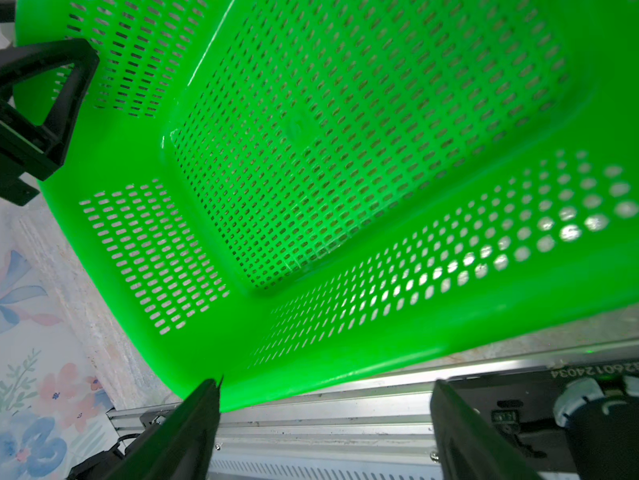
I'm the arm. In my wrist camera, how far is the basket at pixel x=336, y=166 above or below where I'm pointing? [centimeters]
4.2 centimetres up
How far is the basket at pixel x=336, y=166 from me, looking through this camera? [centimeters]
20.8 centimetres
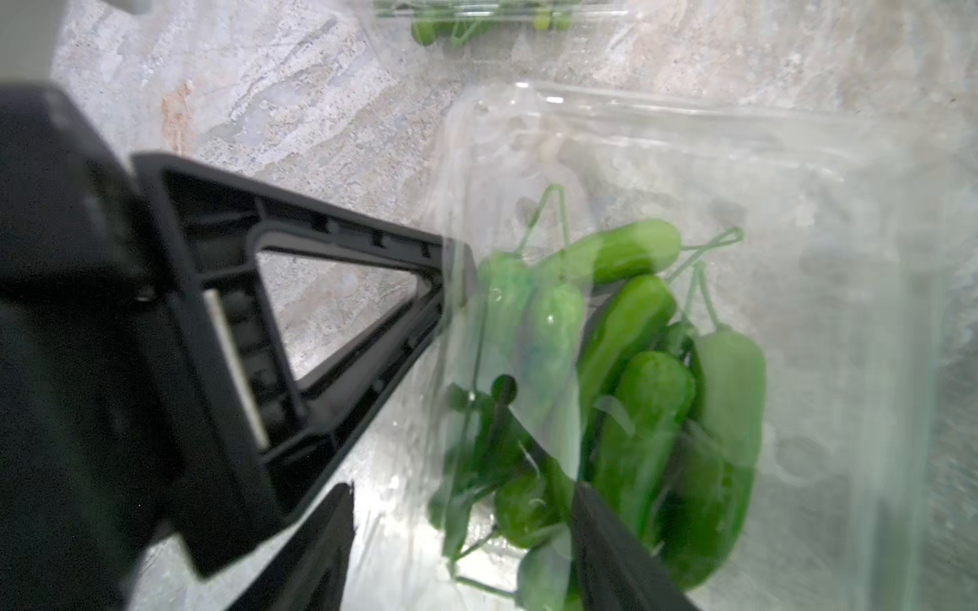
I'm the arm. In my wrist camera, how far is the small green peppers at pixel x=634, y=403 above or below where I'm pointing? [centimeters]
0.8 centimetres up
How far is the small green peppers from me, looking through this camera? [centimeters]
11.6 centimetres
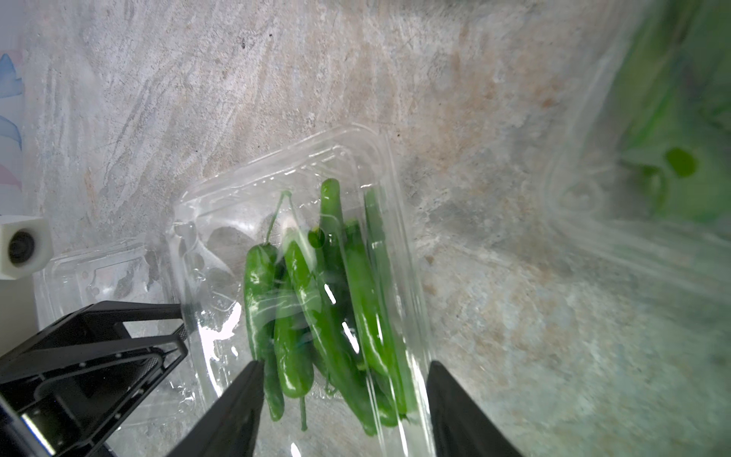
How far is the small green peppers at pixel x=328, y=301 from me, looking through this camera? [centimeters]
14.1 centimetres
